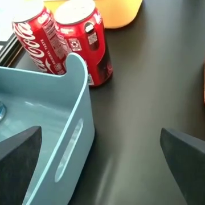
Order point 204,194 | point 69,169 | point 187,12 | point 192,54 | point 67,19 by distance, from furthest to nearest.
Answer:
point 187,12
point 192,54
point 67,19
point 69,169
point 204,194

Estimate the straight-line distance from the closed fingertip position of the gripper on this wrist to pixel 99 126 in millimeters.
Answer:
169

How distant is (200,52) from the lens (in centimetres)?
31.8

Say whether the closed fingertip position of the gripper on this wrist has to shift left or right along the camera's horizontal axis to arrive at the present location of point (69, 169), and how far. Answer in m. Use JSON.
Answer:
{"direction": "left", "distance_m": 0.033}

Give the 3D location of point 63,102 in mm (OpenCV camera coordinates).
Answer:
(-60, 0, 277)

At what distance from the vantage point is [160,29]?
369 mm

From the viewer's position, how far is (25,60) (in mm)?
396

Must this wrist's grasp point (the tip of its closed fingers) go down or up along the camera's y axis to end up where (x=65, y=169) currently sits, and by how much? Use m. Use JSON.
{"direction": "down", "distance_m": 0.043}

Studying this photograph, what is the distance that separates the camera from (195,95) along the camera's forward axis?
0.28 meters

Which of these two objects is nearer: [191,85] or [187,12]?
[191,85]

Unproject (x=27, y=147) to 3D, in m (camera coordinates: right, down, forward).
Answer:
(-0.035, 0.021, 0.083)

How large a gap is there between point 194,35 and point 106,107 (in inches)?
8.12

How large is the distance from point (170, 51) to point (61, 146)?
0.882 ft

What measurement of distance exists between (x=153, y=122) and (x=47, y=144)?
0.16 meters

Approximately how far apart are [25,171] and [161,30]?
36.4 cm

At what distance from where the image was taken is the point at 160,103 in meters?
0.28

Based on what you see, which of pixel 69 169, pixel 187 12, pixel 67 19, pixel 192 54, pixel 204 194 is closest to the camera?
pixel 204 194

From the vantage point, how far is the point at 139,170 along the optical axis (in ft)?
0.77

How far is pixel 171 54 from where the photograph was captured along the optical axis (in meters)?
0.33

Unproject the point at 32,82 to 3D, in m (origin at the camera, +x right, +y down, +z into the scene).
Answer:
(-0.105, -0.030, 0.268)

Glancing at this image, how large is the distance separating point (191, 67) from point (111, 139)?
172 mm

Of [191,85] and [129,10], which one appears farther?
[129,10]

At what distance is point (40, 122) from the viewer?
293 mm

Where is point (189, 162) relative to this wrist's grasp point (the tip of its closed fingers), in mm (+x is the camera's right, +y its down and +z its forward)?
(39, 7, -24)

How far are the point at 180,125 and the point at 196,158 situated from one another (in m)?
0.19

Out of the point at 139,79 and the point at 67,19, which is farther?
the point at 139,79

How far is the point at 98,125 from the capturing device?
279mm
